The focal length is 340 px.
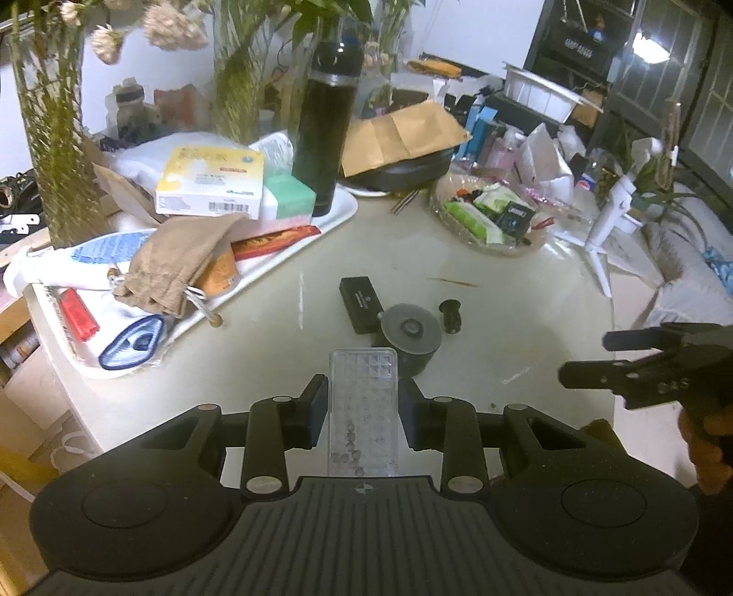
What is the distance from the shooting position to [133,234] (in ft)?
0.970

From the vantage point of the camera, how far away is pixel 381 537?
47 millimetres

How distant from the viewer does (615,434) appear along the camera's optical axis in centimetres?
21.0

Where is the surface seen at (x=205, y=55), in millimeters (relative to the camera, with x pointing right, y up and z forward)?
(-409, 647, 633)

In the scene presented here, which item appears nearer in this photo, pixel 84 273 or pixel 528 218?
pixel 84 273

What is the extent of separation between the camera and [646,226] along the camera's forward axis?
55.53 inches

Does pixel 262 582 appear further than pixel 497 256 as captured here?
No

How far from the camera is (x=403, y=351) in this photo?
28.3 cm

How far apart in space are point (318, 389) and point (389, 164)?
43.0 cm

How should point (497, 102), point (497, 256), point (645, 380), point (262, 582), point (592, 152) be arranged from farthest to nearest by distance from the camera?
point (592, 152) → point (497, 102) → point (497, 256) → point (645, 380) → point (262, 582)

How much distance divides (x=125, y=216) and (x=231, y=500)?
1.477 feet

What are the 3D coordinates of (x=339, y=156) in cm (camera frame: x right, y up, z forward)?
(-3.2, 19.6, 41.8)

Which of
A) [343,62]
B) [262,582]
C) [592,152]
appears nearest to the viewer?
[262,582]

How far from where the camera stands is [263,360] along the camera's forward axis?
292mm

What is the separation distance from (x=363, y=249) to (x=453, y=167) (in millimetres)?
406

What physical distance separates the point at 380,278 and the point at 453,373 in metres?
0.144

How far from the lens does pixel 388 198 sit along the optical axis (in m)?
0.545

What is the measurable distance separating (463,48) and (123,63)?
1.254m

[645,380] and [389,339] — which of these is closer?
[645,380]

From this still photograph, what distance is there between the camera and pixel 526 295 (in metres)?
0.442

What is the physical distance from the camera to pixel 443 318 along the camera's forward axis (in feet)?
1.193

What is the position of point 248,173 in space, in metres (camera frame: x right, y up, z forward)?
(-0.122, 0.140, 0.327)

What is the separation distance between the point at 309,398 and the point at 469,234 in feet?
1.433
